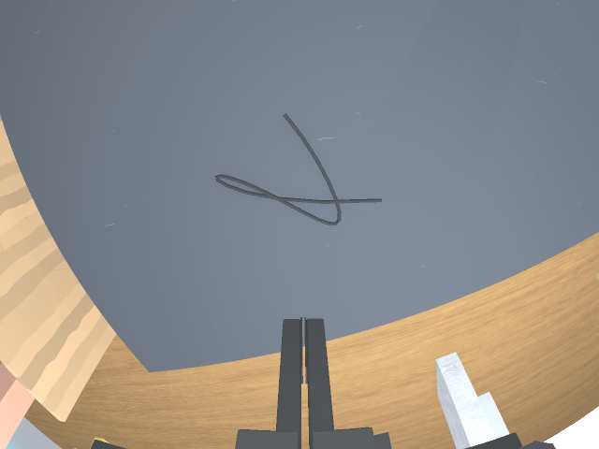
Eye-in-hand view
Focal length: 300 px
Give me the depth of the surface at (x=523, y=30). Answer in mm. Tell me briefly.

The camera is 207 millimetres from the surface at (x=523, y=30).

Tell me how far into the scene the surface at (x=417, y=119) sits, measured from the camera. Answer in mm. Tell me briefly.

Its depth is about 254 millimetres.

Which of these is closer to the viewer: the surface at (x=23, y=396) or the surface at (x=84, y=367)? Tell me briefly.

That would be the surface at (x=84, y=367).

Depth of the surface at (x=5, y=75) from the viewer in mm? Tell me briefly.

The camera is 216 millimetres from the surface at (x=5, y=75).

The surface at (x=23, y=396) is how far from the surface at (x=417, y=119) in mm? Tell me briefly.

Around 1986 millimetres.

